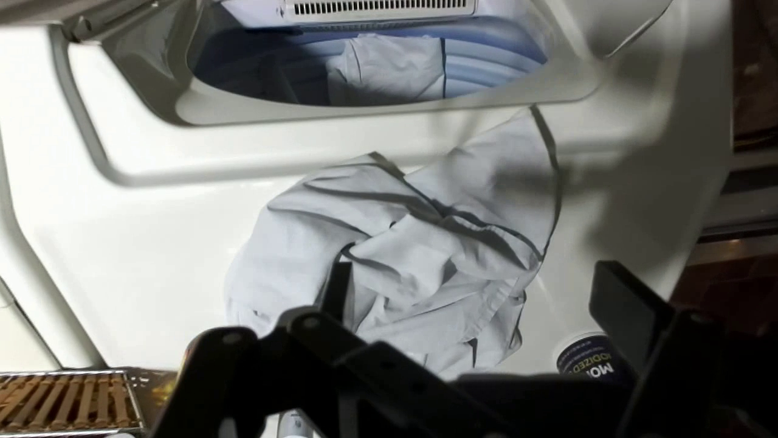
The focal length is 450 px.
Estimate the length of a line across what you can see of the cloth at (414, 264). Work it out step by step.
Actual size ≈ 33.4 cm
Edge pixels: (227, 314), (551, 228)
Apparent size = √((551 − 227)² + (314 − 228)²) = 335 px
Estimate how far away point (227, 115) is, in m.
0.43
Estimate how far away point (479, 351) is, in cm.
49.9
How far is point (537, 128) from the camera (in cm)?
39.9
